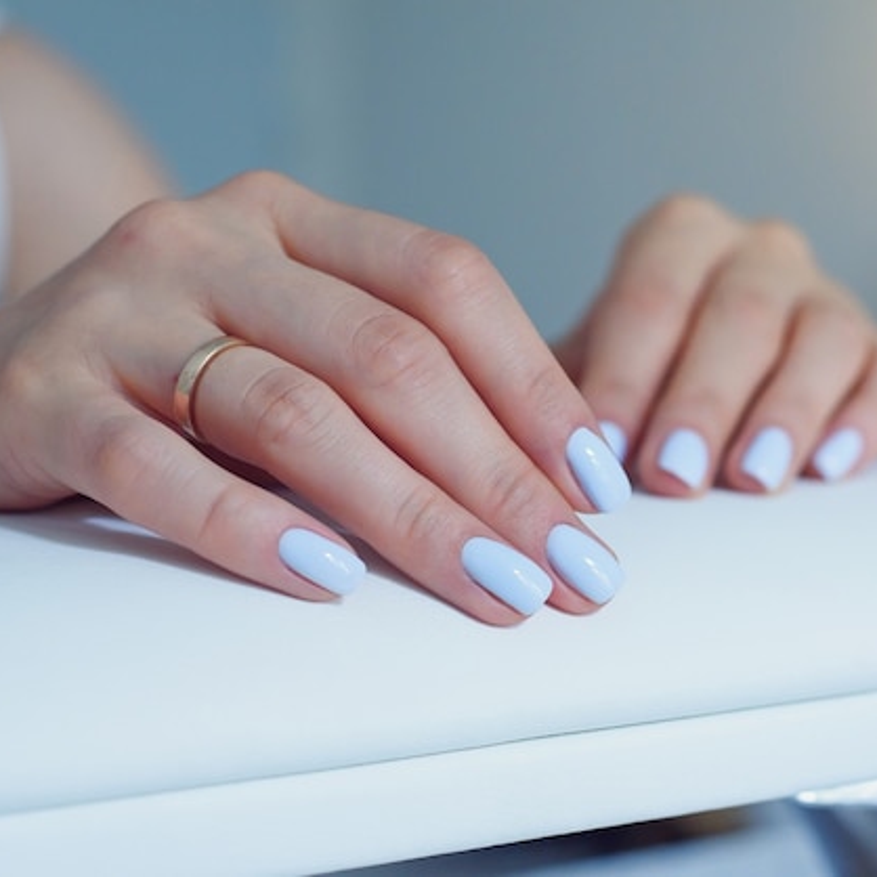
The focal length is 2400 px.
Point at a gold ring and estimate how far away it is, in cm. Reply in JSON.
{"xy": [194, 380], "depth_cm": 47.2}
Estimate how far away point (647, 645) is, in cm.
40.0
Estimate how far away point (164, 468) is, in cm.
45.6
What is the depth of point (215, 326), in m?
0.482
